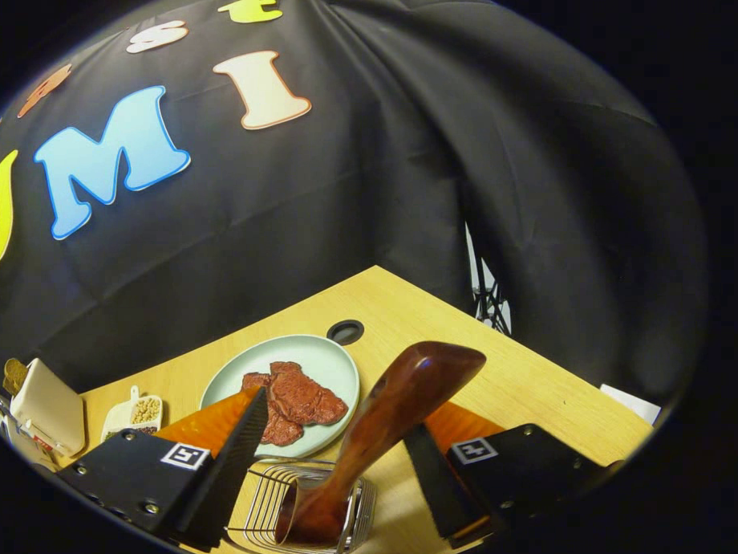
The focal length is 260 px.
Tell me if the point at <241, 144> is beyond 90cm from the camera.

No.

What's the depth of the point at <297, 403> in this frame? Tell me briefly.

It's roughly 22.3cm from the lens.

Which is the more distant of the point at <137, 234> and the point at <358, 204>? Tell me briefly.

The point at <358, 204>, I'd say.

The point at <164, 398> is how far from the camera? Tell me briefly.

26.2cm or so.

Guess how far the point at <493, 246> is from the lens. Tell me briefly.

I'd say 55.7cm.

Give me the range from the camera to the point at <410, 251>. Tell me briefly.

Close to 61.2cm.

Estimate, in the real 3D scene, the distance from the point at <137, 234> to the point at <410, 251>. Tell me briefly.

It comes to 60.8cm.

